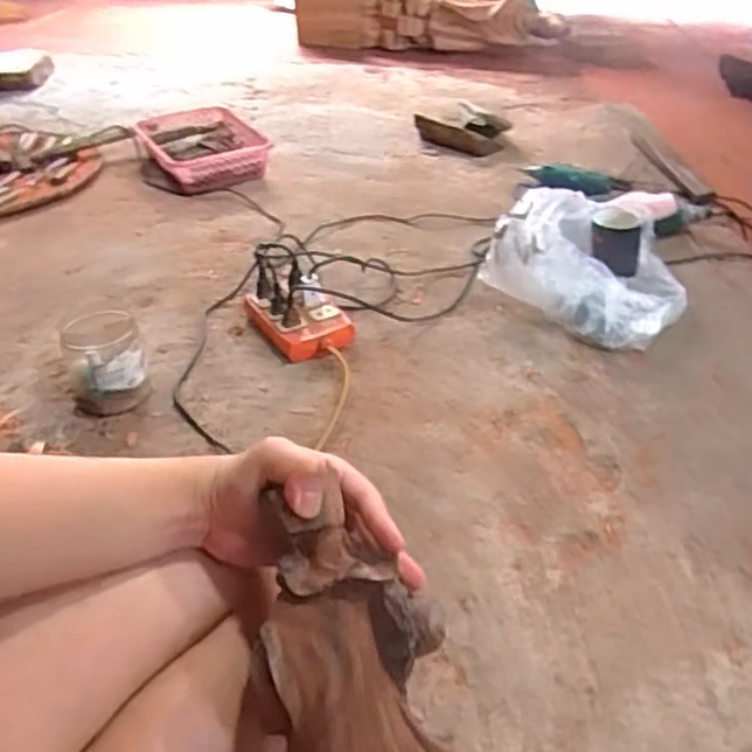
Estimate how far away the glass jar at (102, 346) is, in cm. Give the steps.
Edge pixels: (61, 349), (142, 349)
Actual size ≈ 10.4 cm
Size in the image = 142 - 61 = 81 px
Focal length ≈ 750 px
Depth = focal length * actual size / size in the image = 750 * 10.4 / 81 = 96.3 cm
